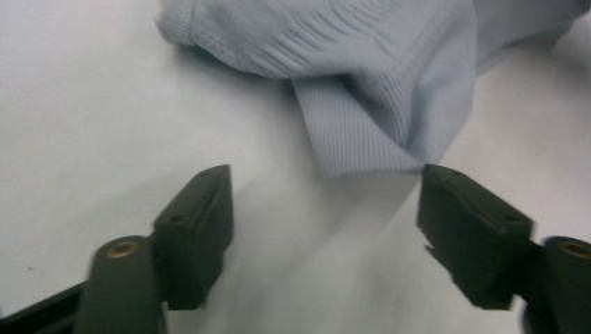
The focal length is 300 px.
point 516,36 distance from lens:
19.0 centimeters
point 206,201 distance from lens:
7.3 centimeters
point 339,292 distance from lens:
11.8 centimeters
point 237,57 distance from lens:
10.9 centimeters
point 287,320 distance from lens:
11.0 centimeters
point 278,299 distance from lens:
11.1 centimeters
